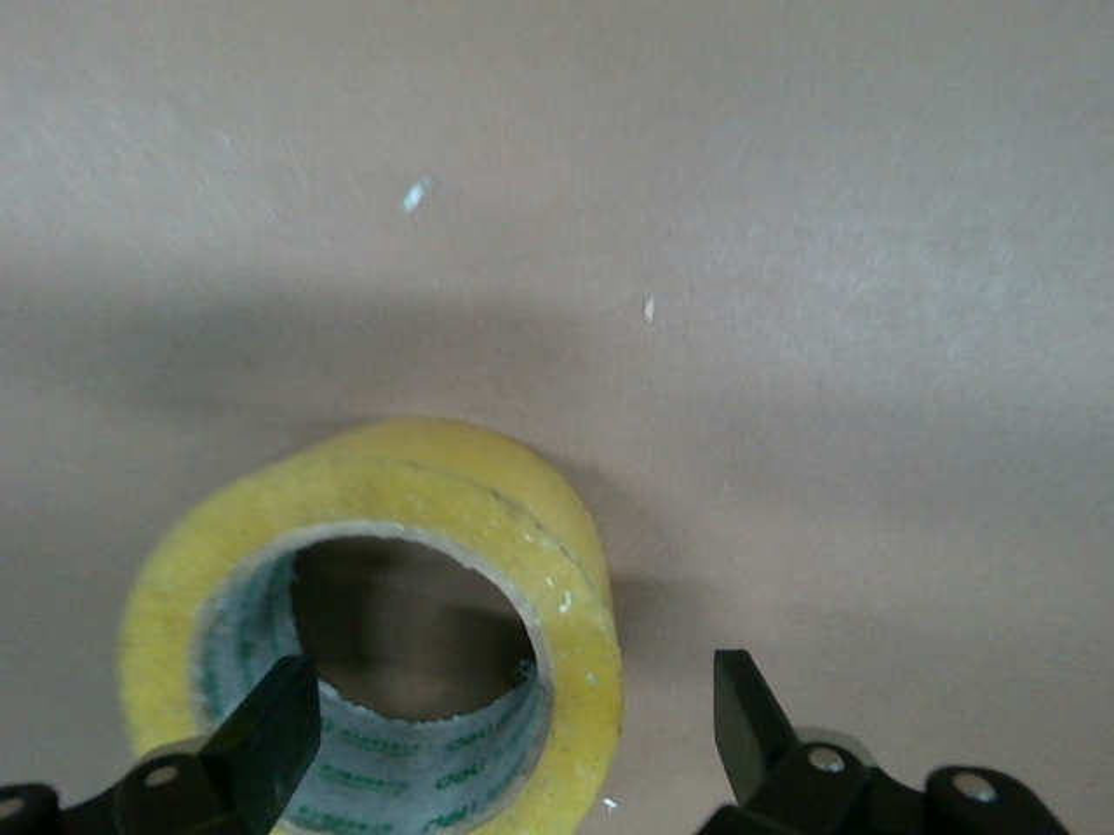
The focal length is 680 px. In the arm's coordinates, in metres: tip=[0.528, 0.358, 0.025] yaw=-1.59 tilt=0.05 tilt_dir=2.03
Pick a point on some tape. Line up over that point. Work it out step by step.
Tape: pixel (516, 766)
Going straight down, the gripper lands at: (525, 625)
Gap right in the picture ≈ 0.001 m
Gap up in the picture ≈ -0.017 m
Picture right, in the arm's axes = (cos(yaw), sin(yaw)) = (cos(-1.59), sin(-1.59)) = (-0.019, -1.000)
Picture up, in the arm's axes = (-sin(yaw), cos(yaw)) = (1.000, -0.019)
Move = gap right · picture right + gap up · picture up = 0.001 · (-0.019, -1.000) + (-0.017) · (1.000, -0.019) = (-0.017, -0.001) m
New position = tip + move = (0.528, 0.358) + (-0.017, -0.001) = (0.511, 0.357) m
Length of the move = √((-0.017)² + (-0.001)²) = 0.017 m
Lined up to begin with (within 0.02 m)? 0.017 < 0.02, so yes
